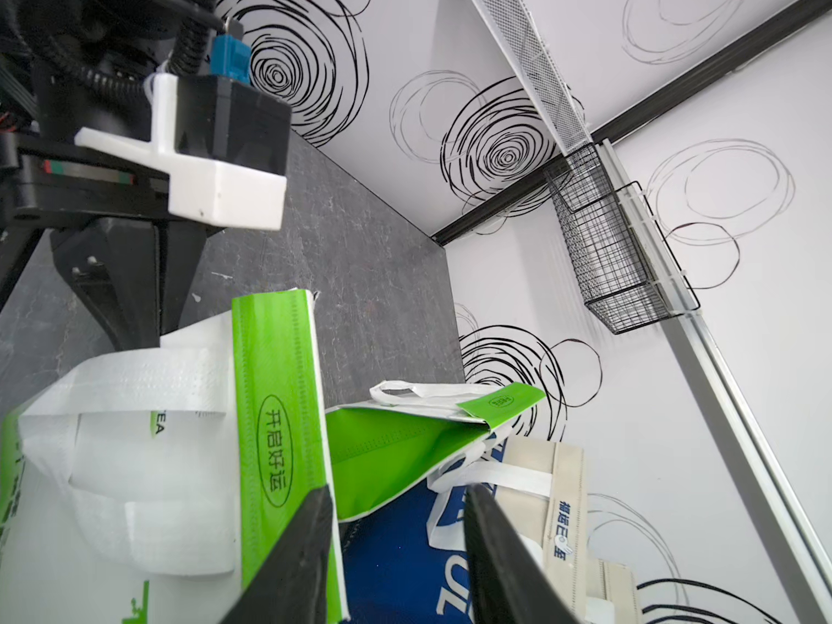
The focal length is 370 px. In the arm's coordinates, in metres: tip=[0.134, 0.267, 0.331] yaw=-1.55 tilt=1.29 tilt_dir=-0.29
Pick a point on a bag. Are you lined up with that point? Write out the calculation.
Bag: at (191, 450)
Going straight down, the gripper lands at: (241, 537)
Offset right in the image ≈ -0.019 m
Offset up in the image ≈ 0.030 m
Image right, in the arm's axes = (cos(yaw), sin(yaw)) = (cos(-1.55), sin(-1.55)) = (0.021, -1.000)
Image up, in the arm's axes = (-sin(yaw), cos(yaw)) = (1.000, 0.021)
Move = offset right × image right + offset up × image up = -0.019 × (0.021, -1.000) + 0.030 × (1.000, 0.021) = (0.030, 0.020) m
New position = tip + move = (0.134, 0.267) + (0.030, 0.020) = (0.164, 0.287) m
Length of the move = √(0.030² + 0.020²) = 0.036 m
Lined up (within 0.02 m)? 0.036 ≥ 0.02, so no
